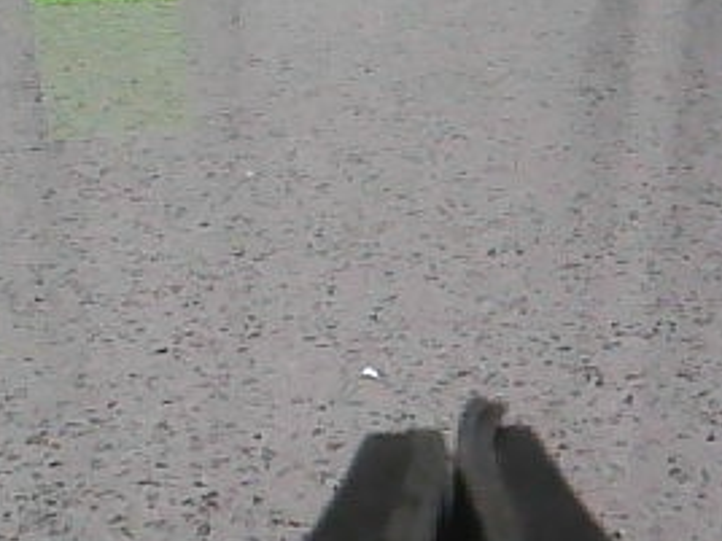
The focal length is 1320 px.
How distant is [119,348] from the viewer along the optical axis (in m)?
0.304

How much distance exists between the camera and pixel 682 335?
299mm

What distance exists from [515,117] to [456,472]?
0.323 m

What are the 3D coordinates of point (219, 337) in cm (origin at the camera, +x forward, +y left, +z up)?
(30.6, 3.2, -1.5)

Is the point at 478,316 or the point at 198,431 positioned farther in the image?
the point at 478,316

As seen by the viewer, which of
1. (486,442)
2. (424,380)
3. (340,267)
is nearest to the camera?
(486,442)

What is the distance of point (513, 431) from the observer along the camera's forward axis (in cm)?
11.8

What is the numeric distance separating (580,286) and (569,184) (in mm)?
63

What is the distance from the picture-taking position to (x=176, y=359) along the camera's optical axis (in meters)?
0.298

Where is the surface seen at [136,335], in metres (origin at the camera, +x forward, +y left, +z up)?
(0.308, 0.051, -0.015)

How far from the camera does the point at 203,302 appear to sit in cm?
32.1

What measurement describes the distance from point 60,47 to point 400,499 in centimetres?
42.6

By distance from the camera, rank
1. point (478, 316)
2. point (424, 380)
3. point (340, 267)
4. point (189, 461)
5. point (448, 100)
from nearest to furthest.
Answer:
point (189, 461) < point (424, 380) < point (478, 316) < point (340, 267) < point (448, 100)

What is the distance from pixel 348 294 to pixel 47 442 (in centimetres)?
8.3

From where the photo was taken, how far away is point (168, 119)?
0.432 metres

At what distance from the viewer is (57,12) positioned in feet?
1.788

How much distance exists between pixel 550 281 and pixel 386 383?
6.1cm

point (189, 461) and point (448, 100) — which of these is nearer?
point (189, 461)

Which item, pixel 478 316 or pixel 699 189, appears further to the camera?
pixel 699 189

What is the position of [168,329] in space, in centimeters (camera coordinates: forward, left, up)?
(31.0, 4.4, -1.4)

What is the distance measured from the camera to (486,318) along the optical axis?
30.8cm

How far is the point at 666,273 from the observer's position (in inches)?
12.85
